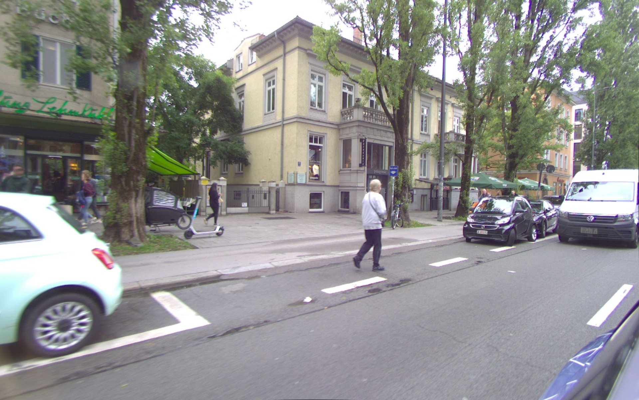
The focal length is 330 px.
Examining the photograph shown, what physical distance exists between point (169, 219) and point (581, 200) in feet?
44.6

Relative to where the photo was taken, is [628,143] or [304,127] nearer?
[304,127]

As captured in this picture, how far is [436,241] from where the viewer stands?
10653mm

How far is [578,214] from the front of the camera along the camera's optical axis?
10727mm

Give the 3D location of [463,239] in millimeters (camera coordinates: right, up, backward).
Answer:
(5047, -1417, -11238)

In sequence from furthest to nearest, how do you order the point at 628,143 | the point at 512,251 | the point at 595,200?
the point at 628,143, the point at 595,200, the point at 512,251

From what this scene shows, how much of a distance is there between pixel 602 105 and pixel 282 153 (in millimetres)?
44714

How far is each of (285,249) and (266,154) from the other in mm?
14423

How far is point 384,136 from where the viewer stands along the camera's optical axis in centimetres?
2193

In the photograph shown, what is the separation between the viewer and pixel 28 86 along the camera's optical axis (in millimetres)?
5286

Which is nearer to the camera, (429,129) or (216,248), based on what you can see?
(216,248)

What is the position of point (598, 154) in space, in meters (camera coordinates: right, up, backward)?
(35.90, 5.12, -41.92)

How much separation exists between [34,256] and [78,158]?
40.7ft

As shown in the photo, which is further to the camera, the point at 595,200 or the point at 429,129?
the point at 429,129

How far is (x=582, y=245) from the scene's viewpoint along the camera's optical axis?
10229 mm

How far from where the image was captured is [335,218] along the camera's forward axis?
16876 millimetres

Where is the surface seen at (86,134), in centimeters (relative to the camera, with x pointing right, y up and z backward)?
(-868, 227, -1253)

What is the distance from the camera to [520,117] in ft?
75.1

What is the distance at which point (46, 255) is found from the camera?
3.05 metres

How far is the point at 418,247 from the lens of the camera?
949cm

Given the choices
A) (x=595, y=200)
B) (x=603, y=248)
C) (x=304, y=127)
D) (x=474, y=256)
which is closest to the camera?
(x=474, y=256)

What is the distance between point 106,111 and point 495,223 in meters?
11.3

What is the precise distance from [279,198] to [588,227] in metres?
14.5
